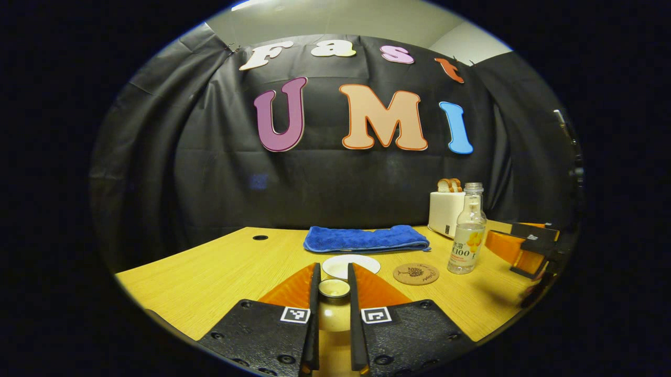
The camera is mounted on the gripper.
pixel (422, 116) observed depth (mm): 562
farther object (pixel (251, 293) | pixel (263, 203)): pixel (263, 203)
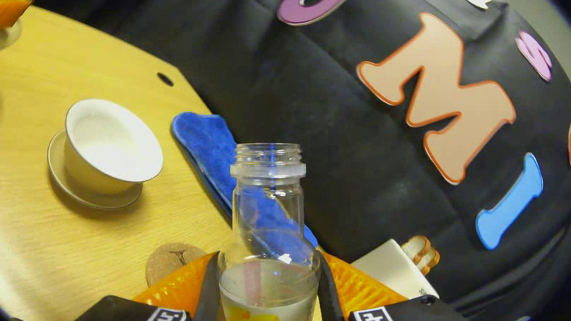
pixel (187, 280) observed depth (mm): 96
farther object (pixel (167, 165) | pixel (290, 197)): pixel (167, 165)
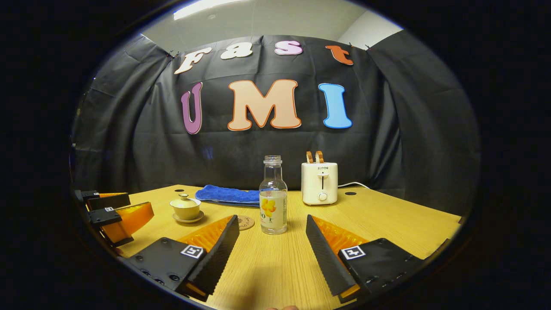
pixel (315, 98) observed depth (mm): 657
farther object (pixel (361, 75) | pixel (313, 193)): pixel (361, 75)
